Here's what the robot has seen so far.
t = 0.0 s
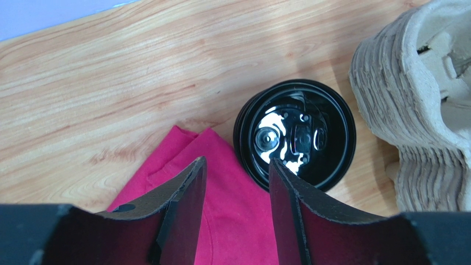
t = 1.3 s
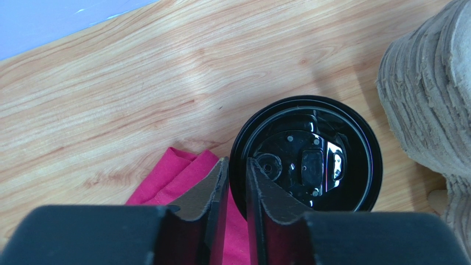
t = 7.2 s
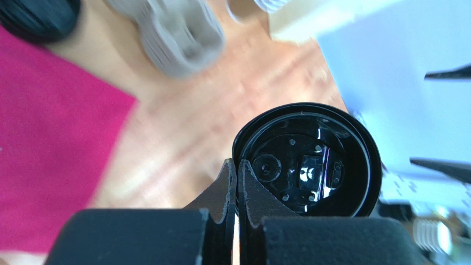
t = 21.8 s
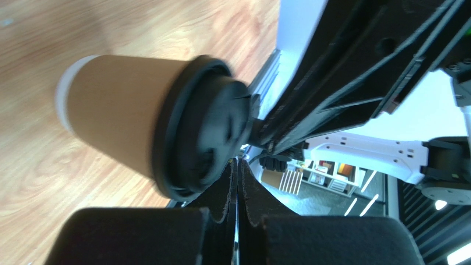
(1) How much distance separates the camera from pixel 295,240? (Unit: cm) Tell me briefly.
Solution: 3.1cm.
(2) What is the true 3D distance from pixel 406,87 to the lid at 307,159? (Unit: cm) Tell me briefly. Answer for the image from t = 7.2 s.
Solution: approx 71.5cm
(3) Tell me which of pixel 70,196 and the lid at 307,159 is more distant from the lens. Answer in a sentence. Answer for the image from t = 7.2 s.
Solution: I think pixel 70,196.
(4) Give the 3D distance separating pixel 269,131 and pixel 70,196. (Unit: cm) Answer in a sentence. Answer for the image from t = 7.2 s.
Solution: I'd say 30.8cm.
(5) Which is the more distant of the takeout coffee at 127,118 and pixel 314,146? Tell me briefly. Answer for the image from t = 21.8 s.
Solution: Probably pixel 314,146.
